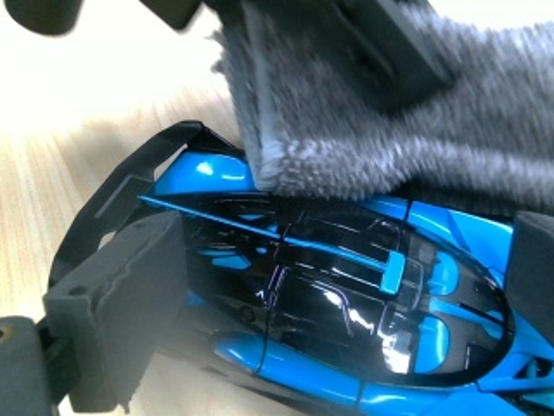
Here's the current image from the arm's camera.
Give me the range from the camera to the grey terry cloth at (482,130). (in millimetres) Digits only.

105

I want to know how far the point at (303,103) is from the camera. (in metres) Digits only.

0.10

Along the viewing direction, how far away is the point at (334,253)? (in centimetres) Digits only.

9

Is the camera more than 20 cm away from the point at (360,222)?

No.

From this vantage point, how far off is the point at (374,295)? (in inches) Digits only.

3

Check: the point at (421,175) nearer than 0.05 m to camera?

No.

